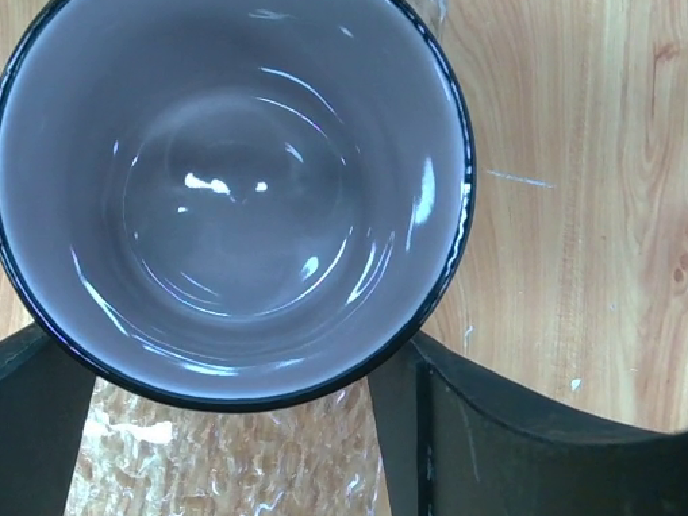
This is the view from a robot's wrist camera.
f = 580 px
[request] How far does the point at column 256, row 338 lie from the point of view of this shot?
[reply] 0.118 m.
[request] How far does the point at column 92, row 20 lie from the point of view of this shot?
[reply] 0.096 m.
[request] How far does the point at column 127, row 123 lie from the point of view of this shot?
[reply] 0.114 m.
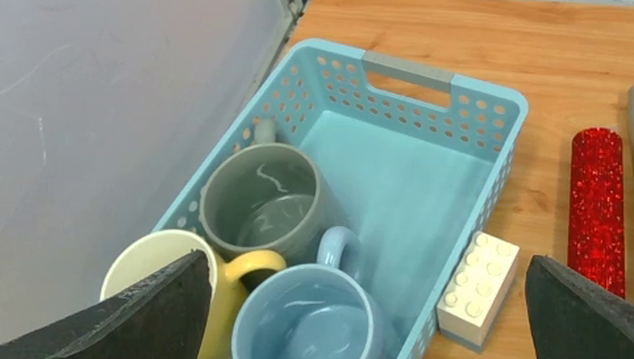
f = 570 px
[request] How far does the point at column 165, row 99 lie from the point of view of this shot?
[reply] 0.538 m.
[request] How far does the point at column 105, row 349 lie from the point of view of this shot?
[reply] 0.092 m.
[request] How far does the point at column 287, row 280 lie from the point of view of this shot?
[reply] 0.380 m.
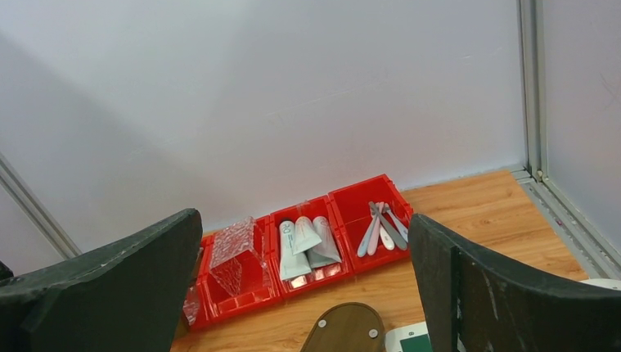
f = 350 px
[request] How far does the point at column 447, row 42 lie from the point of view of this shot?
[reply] 0.637 m.
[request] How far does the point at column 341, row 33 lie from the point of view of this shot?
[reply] 0.652 m.
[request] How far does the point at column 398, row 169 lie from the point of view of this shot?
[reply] 0.769 m.
